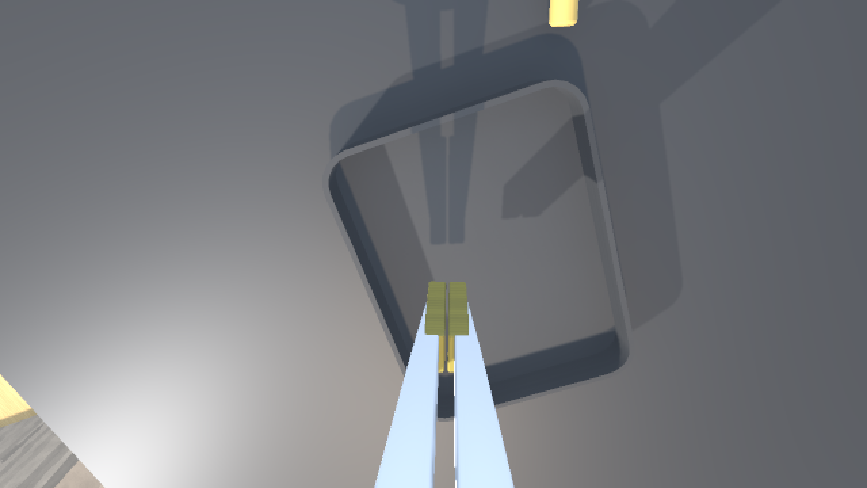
- Given the gripper's current pointing direction, how far ahead of the fingertips is the tray located at (495, 235)? (in metres) Number only.
= 0.024
- Test item: indicate whether the tray located at (495, 235) is located left or right of the gripper.
= right
- Should the TCP slide left or right to align with the point at (362, 374)?
= left
